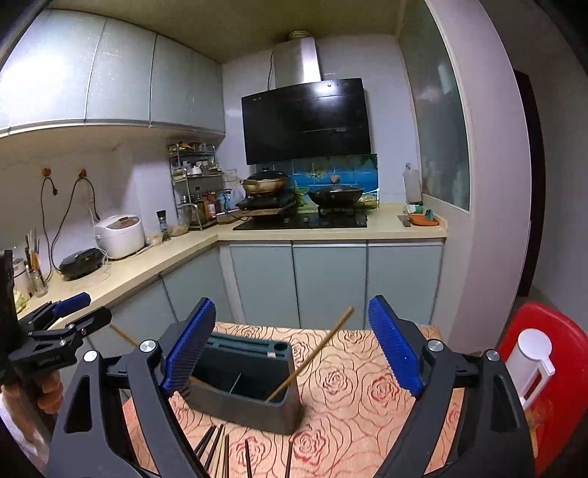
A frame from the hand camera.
Compute the depth of the point at column 236, row 347 in camera coordinates. No need to be exact.
1 foot
Seen from the camera, which is farther off, the point at column 290, row 309 or the point at column 119, row 238?
the point at column 290, row 309
In this photo, does the point at column 414, row 123 lie less than 7 feet from the point the shot was taken from? Return a boolean.
true
Based on this photo, what's the distance between the point at column 290, row 309 and the point at column 414, row 123? No need to be exact.
5 feet
